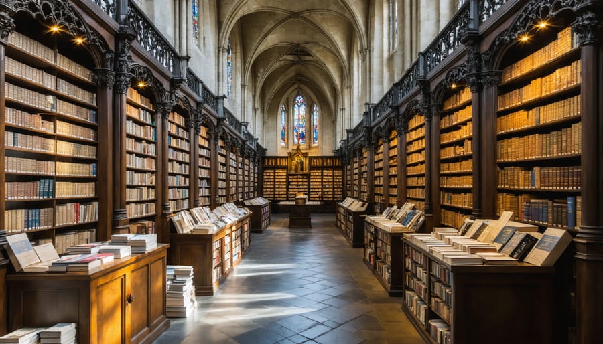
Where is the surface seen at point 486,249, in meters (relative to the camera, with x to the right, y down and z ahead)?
(1.74, 0.73, 3.51)

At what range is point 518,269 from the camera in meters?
3.17

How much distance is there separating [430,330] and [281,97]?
2638 cm

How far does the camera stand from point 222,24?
48.5ft

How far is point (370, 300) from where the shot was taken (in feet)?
18.0

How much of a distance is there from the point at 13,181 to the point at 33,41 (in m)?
1.51

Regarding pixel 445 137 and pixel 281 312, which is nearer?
pixel 281 312

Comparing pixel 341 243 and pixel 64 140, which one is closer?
pixel 64 140

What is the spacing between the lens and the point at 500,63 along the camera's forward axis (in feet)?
15.0

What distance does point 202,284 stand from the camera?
5832 millimetres

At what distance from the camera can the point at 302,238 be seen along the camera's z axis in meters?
12.1

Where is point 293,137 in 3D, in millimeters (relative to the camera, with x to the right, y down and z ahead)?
(-664, -2736, 29500)

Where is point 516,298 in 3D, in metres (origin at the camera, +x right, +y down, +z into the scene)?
(1.85, 1.09, 3.19)

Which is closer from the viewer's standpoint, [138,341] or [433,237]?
[138,341]

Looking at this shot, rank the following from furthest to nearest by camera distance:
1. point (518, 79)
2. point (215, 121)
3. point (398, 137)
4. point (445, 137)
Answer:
point (215, 121) > point (398, 137) > point (445, 137) > point (518, 79)

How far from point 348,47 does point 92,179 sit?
1703 cm

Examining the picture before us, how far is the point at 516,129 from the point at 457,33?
6.51 feet

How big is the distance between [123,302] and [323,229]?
11.8 metres

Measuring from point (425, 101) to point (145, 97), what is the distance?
501 centimetres

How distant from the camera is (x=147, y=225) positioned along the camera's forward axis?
621 cm

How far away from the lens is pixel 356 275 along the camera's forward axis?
709 cm

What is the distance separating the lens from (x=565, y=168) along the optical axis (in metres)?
3.66

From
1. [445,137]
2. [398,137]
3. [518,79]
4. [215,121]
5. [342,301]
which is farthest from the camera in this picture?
[215,121]
